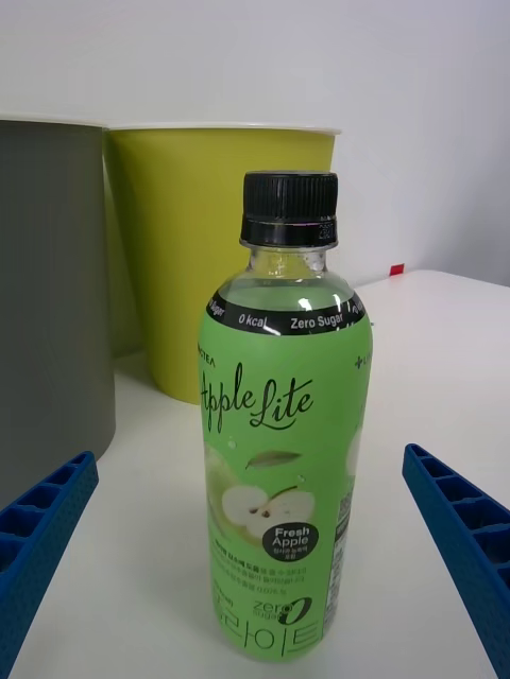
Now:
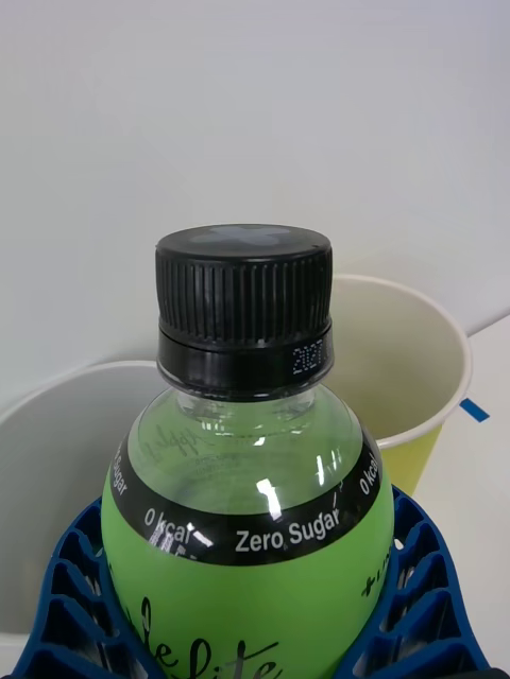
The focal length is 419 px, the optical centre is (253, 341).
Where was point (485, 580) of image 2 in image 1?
[380, 407]
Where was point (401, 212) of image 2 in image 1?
[283, 108]
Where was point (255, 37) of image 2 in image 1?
out of view
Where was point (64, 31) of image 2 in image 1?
out of view
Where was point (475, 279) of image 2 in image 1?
[352, 222]
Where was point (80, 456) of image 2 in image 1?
out of view
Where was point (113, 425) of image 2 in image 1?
out of view
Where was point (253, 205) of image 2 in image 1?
[150, 25]
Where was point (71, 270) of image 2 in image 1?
out of view
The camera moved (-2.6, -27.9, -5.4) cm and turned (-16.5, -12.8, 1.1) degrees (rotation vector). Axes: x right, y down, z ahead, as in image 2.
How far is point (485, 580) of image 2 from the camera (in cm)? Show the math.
Same point in image 1: (380, 407)
Lens distortion: small
Corrected for the turn = (380, 407) rotated by (16.5, 12.8, -1.1) degrees = (492, 282)
Disparity in y = 282 - 580 = -298 px
Pixels from centre = 282 - 341 = -59 px
Depth = (focal length * move down - pixels from centre * move ahead) / disparity = (419 * (-27.9) - (-59) * (-5.4)) / (-298) = (-11690.1 - 318.6) / (-298) = -12008.7 / (-298) = 40.3 cm
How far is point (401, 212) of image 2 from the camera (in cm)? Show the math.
Same point in image 1: (283, 108)
Lens distortion: small
Corrected for the turn = (283, 108) rotated by (16.5, 12.8, -1.1) degrees = (394, -107)
Disparity in y = -107 - 212 = -319 px
Pixels from centre = -107 - 341 = -448 px
Depth = (focal length * move down - pixels from centre * move ahead) / disparity = (419 * (-27.9) - (-448) * (-5.4)) / (-319) = (-11690.1 - 2419.2) / (-319) = -14109.3 / (-319) = 44.2 cm
